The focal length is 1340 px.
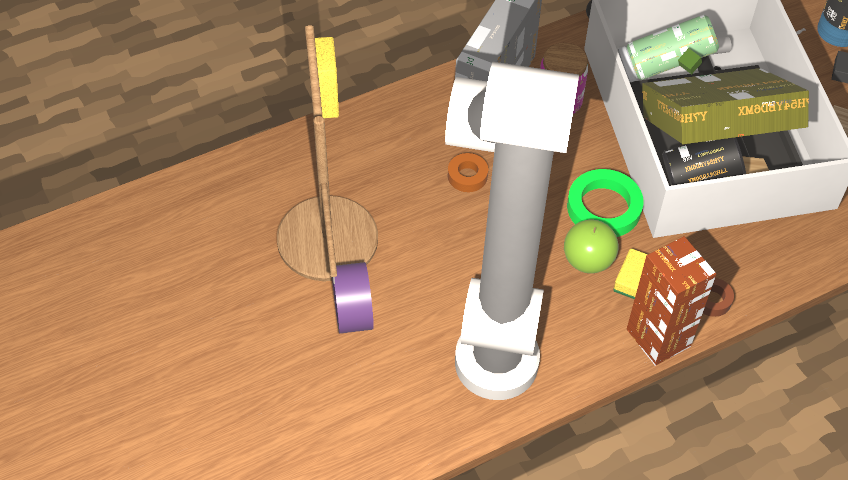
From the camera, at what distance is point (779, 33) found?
2186 millimetres

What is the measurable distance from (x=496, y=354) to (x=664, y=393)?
118.5cm

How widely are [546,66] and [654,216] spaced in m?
0.298

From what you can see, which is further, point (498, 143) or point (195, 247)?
point (195, 247)

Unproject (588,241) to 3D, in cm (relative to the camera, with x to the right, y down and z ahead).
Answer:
(24.1, 0.2, 195.7)

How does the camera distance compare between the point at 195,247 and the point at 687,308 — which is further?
the point at 195,247

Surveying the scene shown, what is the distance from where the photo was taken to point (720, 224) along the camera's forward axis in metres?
2.058

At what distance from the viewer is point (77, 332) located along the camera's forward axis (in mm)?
1937

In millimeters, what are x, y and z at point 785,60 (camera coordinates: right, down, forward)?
(589, -292, 2179)

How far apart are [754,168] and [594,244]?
300 mm

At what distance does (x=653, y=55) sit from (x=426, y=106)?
14.81 inches

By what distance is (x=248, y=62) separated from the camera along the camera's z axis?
345.6 centimetres

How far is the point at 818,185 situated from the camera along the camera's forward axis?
2.023 meters

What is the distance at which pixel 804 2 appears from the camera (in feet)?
7.702

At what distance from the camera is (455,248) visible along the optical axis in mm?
2033

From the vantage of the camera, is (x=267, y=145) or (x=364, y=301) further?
(x=267, y=145)

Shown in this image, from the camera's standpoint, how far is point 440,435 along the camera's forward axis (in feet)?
6.076
